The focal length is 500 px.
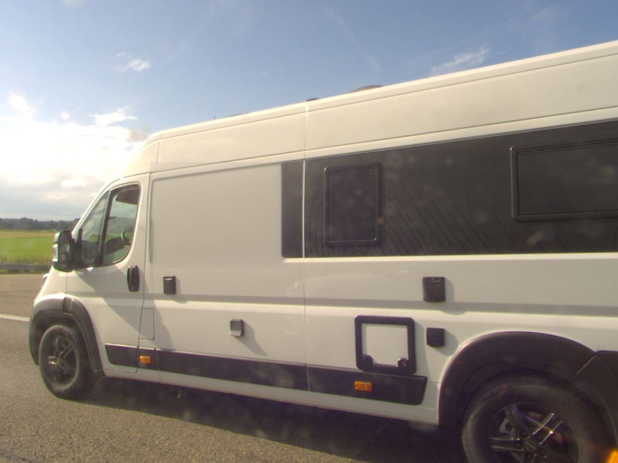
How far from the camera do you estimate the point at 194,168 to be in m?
3.97

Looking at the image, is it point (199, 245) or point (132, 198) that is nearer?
point (199, 245)

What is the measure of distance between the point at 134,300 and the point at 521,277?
299cm

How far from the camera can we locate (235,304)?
3.73m

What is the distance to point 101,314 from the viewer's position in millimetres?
4357

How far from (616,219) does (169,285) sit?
119 inches

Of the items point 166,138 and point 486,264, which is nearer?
point 486,264

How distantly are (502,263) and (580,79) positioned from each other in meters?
1.03

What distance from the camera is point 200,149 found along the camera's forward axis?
13.0ft

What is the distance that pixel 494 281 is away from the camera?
2.95 m

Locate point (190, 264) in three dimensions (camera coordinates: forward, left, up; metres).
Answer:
(3.88, 0.94, -0.25)

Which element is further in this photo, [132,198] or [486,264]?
[132,198]

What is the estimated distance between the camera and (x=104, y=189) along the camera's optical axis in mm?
4488

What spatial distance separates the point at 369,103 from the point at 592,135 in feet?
4.24

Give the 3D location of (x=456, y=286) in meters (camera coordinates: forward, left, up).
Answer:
(3.02, -0.85, -0.31)

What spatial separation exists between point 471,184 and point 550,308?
2.55 feet

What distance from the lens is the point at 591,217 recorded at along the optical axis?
2724 millimetres

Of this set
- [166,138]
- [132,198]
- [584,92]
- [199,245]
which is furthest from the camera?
[132,198]

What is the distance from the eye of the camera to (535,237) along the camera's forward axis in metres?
2.88

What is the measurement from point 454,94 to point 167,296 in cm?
257

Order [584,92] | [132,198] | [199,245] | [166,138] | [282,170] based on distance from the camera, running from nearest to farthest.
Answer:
1. [584,92]
2. [282,170]
3. [199,245]
4. [166,138]
5. [132,198]

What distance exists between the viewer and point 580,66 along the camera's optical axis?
2.89 m

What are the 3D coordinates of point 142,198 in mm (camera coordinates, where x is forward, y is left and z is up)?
(4917, 1672, 322)
